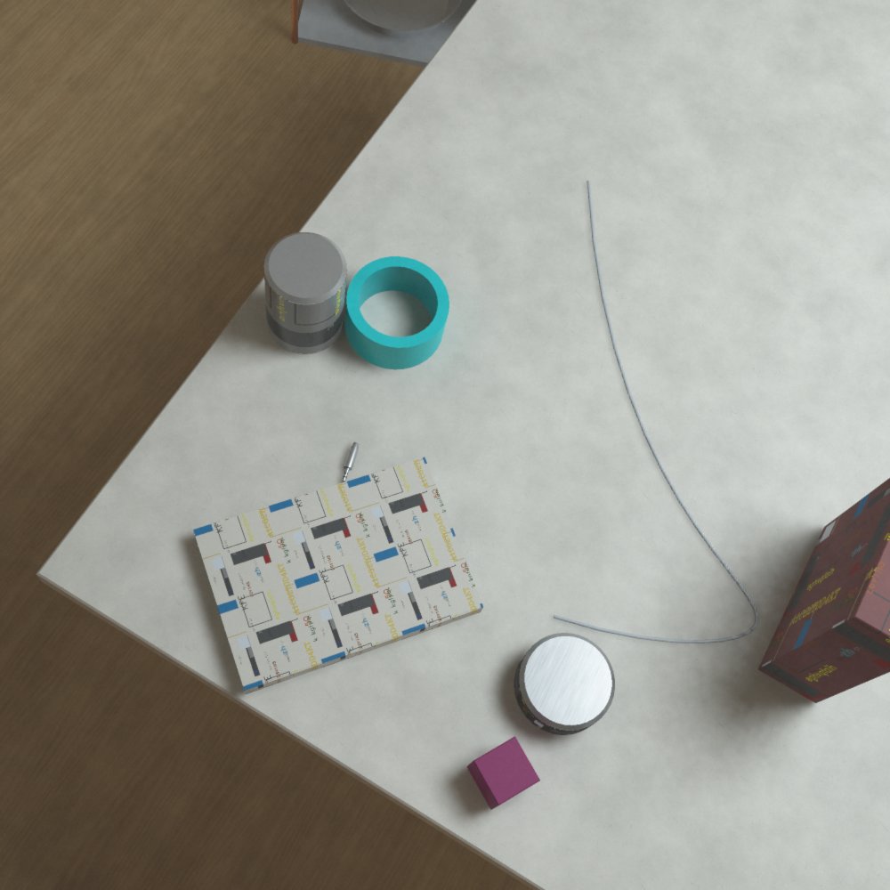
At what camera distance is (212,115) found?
83.25 inches

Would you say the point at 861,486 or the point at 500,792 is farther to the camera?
the point at 861,486

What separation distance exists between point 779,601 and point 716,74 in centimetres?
60.6

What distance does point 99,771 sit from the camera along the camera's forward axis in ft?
5.547

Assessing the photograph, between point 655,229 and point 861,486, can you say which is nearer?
point 861,486

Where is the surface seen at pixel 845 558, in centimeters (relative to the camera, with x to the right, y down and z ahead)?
(34.2, 9.7, 102.7)

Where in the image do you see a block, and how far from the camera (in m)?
[503,772], 1.000 m

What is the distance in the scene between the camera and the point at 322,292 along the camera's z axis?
106.9 centimetres

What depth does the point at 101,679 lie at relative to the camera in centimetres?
173.7

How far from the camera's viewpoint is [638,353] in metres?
1.209

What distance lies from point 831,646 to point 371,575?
39.4 cm

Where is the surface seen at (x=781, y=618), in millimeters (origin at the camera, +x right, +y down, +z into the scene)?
(314, 162, 1119)

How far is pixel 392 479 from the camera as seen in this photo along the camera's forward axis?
1108mm

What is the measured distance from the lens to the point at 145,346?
1.937 m

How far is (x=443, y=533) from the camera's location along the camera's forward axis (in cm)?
109.4

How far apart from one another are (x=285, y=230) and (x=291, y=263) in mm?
1000

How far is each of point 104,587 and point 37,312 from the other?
1006 millimetres

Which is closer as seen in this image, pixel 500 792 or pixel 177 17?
pixel 500 792
